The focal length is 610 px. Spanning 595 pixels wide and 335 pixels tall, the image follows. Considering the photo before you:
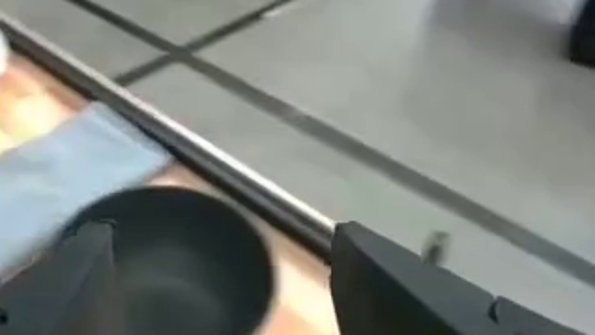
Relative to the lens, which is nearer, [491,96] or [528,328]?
[528,328]

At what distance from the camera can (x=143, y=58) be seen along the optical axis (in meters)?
2.30

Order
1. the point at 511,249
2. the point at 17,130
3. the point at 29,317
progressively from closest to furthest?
1. the point at 29,317
2. the point at 17,130
3. the point at 511,249

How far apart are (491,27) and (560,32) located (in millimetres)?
292

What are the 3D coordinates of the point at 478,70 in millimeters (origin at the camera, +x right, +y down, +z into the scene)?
(699, -391, 2602)

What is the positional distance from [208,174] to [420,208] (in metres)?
1.46

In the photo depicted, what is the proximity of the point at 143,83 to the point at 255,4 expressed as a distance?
0.79 meters

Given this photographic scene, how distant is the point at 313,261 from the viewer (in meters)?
0.51

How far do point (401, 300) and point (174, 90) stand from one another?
2.17m

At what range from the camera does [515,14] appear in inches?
118.40

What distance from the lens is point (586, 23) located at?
2633 millimetres

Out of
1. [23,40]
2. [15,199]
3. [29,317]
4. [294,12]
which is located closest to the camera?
[29,317]

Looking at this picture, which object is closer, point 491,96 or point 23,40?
point 23,40

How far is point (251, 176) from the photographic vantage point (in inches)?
21.65

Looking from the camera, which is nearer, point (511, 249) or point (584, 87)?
point (511, 249)

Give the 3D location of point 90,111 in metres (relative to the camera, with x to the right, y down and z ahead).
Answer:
(-0.205, -0.056, 0.580)

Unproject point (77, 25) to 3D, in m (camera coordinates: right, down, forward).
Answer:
(-0.915, -0.595, 2.419)

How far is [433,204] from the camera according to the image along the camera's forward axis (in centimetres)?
196.4

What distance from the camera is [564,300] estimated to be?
1.76 metres

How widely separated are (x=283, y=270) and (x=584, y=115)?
2234mm

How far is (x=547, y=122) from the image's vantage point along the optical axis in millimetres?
2395

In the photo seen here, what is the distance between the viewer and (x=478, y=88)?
2.50 m

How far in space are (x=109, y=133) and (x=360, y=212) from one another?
1367mm
